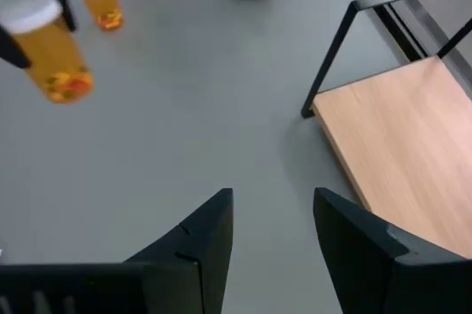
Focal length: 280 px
How far is the yellow bottle at [102, 16] from the fingertips, broken down into sideways, up-down and forward-back? (Unit: cm) Count right and down and forward as positive.

[-22.7, -10.0, 34.8]

